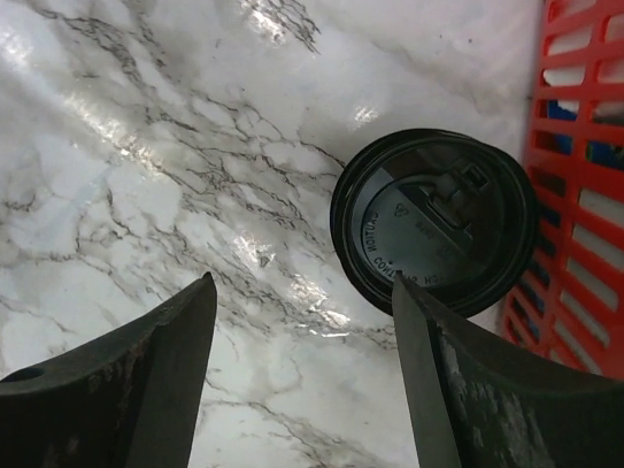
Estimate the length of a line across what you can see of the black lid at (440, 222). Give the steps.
Real span ≈ 9.6 cm
Edge pixels: (332, 218), (536, 227)
Apparent span = √((536 - 332)² + (227 - 218)²) = 204 px
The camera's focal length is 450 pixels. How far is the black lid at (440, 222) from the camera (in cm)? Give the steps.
Depth = focal length × real span / apparent span = 450 × 9.6 / 204 = 21.2 cm
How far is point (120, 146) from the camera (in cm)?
23.8
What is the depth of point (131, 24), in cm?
22.0
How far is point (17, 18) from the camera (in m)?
0.217
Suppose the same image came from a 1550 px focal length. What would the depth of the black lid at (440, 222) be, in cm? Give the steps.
Depth = focal length × real span / apparent span = 1550 × 9.6 / 204 = 72.9 cm
